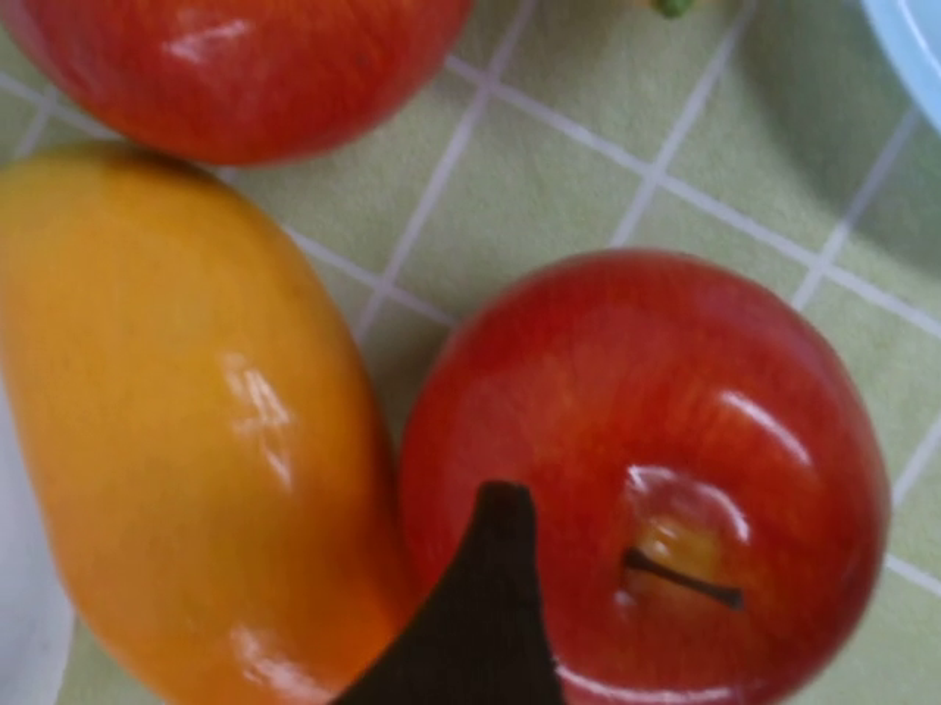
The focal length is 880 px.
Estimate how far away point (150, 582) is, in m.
0.146
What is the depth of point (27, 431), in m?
0.150
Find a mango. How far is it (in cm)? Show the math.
Location: (193, 426)
Endpoints: (31, 475), (365, 372)
Size in pixels = √((365 − 31)² + (475 − 372)²) = 350 px
Physical size ≈ 5.9 cm
Depth = focal length × physical size ÷ size in pixels = 880 × 5.9 ÷ 350 = 14.8 cm
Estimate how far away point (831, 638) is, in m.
0.129
